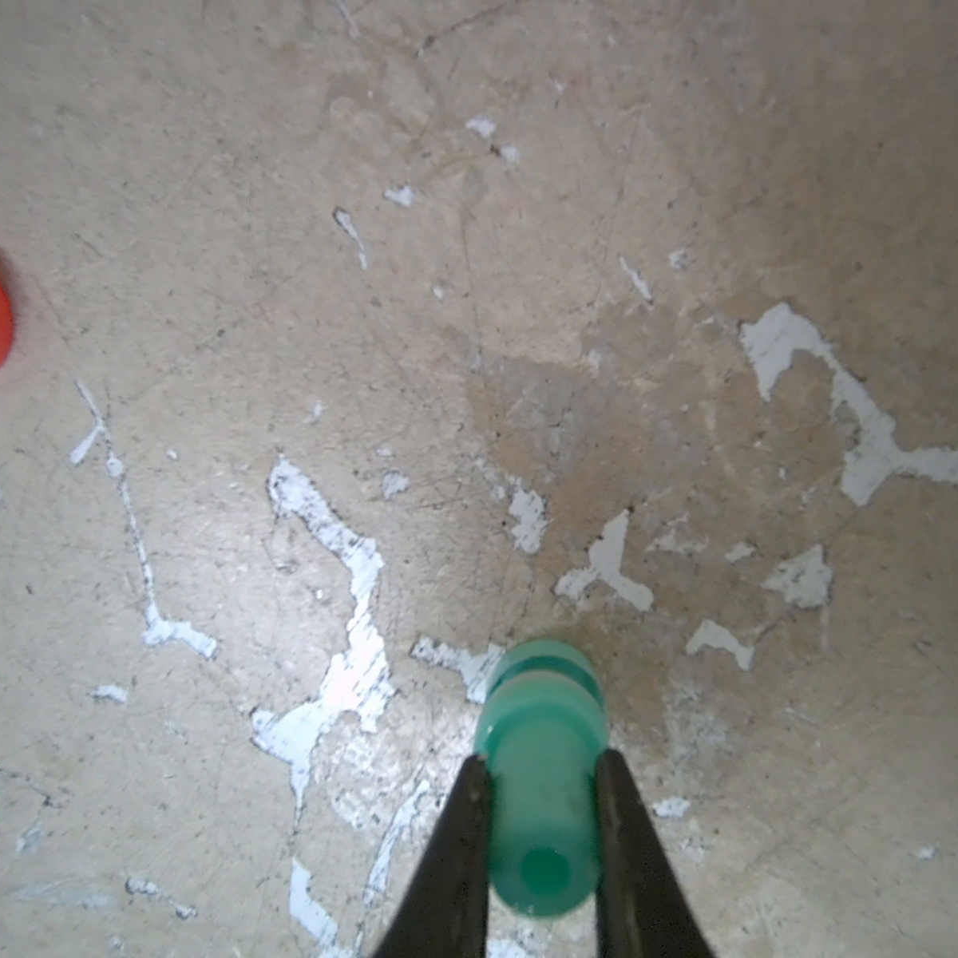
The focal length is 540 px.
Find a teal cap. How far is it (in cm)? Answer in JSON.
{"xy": [541, 733], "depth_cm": 9.3}
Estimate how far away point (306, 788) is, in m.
0.123
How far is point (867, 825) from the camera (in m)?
0.131
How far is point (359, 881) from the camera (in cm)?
12.7
